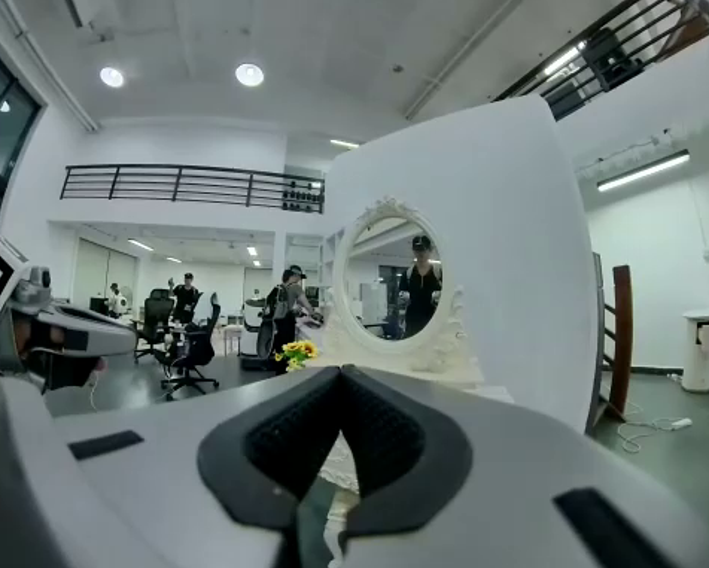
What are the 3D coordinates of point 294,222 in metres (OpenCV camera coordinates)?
(-1.102, -1.110, 3.913)

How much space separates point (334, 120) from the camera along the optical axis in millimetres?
4260

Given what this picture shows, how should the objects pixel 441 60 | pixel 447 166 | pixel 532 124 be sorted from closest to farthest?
pixel 532 124, pixel 447 166, pixel 441 60

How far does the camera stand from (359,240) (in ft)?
3.541

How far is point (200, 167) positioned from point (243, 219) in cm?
141.0

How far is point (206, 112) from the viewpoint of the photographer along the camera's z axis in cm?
329.9

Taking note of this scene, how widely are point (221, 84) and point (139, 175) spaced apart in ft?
8.264

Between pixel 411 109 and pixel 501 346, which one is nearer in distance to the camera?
pixel 501 346

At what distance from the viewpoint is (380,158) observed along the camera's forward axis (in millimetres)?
1933

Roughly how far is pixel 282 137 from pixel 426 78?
3426 mm

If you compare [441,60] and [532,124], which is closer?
[532,124]

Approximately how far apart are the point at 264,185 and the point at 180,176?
5.368 feet

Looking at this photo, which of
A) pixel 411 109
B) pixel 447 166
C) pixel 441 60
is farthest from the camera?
pixel 411 109

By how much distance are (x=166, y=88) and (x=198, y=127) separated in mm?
1258

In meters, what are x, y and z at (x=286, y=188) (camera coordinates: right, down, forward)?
(-1.318, -1.852, 4.016)

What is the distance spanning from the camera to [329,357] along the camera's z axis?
3.490 feet

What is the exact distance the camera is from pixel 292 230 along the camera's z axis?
3.884m

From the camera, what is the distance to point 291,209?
3.989 meters

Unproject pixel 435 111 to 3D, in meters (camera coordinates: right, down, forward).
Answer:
(2.044, -4.099, 4.381)

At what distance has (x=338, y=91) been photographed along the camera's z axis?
389.8cm

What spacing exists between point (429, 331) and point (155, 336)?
3358mm

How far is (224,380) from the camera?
7.936ft

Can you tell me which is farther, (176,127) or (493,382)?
(176,127)
